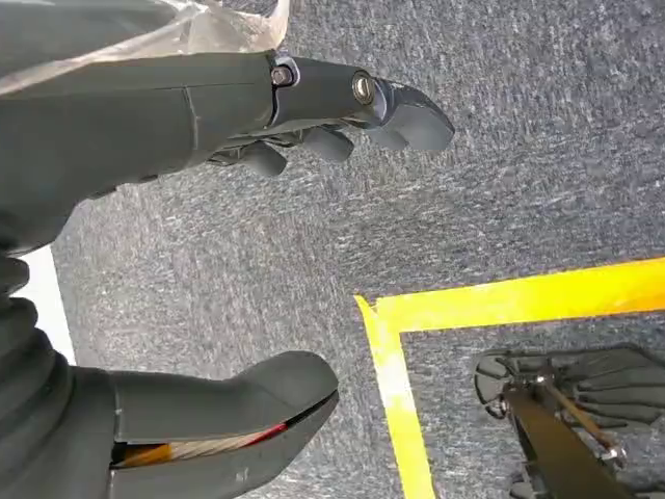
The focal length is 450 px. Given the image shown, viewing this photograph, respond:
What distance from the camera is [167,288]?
115.9 centimetres

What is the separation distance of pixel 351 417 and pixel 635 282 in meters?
0.541

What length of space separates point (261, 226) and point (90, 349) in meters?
0.920

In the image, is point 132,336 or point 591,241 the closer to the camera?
point 591,241

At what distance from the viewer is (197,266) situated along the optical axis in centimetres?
107.3

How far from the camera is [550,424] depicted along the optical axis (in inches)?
17.78

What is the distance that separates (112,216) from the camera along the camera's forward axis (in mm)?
1281

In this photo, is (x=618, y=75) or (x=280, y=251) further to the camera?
(x=280, y=251)

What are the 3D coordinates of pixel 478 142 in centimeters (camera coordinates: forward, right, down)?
(64.2, 21.0, -15.3)

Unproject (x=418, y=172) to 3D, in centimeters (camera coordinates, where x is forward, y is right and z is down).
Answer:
(70.5, 13.5, -12.2)

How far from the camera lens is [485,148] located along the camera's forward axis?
637 mm

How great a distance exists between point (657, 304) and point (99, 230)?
1360mm

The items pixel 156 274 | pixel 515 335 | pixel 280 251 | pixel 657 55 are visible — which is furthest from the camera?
pixel 156 274

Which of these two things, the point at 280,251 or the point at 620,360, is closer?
the point at 620,360

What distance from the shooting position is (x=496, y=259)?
65.2 cm

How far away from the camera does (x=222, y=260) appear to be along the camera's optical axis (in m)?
1.017

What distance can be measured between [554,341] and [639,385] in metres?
0.111

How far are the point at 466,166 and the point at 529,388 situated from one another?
322 mm

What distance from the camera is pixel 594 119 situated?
55.4cm

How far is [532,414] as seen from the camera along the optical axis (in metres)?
0.488

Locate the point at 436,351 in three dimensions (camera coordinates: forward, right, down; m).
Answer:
(0.729, 0.172, 0.168)

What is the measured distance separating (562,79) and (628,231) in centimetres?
21.0

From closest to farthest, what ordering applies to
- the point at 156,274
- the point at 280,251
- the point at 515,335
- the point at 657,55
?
the point at 657,55 → the point at 515,335 → the point at 280,251 → the point at 156,274
